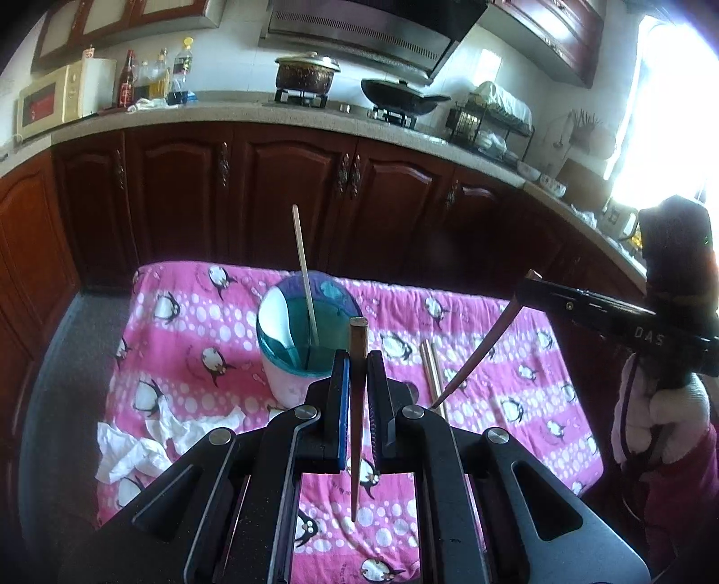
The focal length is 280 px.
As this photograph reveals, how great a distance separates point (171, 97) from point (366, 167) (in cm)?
80.2

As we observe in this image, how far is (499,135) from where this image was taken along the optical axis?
1226 mm

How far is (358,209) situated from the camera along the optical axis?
3.216 feet

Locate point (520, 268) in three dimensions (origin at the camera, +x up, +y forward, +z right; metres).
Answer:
(0.115, 1.086, 0.740)

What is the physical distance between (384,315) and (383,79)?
126.9 cm

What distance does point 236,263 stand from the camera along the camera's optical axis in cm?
100.9

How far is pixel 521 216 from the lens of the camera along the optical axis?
1050mm

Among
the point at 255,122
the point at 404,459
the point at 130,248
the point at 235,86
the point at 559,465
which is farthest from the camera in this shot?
the point at 235,86

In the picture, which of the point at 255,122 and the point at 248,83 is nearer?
the point at 255,122

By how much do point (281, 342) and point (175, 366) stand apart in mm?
170

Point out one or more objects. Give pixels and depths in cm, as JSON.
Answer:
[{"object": "white spoon", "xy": [278, 319], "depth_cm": 30.4}, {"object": "chopstick", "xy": [358, 404], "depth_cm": 11.7}, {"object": "cup", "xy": [287, 381], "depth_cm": 27.1}, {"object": "penguin cloth", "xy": [188, 324], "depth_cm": 35.9}]

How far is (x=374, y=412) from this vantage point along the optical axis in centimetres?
8.3

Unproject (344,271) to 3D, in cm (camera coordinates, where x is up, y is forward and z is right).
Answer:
(9.6, 116.0, -4.6)

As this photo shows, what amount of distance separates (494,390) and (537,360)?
16.6cm

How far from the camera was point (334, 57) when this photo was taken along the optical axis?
0.96 m

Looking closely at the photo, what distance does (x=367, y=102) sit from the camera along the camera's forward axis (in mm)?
1159

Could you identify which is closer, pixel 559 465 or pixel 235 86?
pixel 559 465

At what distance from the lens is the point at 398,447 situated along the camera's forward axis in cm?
6.9
